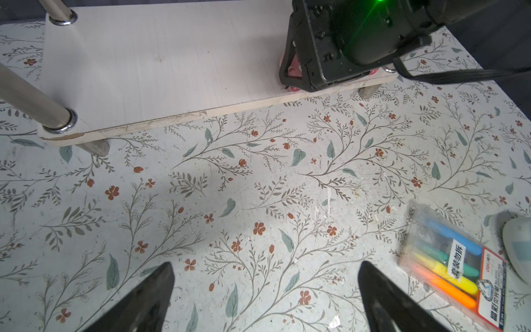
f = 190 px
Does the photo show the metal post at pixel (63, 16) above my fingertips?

Yes.

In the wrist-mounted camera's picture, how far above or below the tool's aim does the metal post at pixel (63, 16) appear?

0.142m up.

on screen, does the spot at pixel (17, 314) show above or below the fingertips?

Below.

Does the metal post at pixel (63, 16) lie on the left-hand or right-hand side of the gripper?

Left.

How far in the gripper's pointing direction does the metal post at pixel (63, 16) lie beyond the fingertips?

~0.240m.

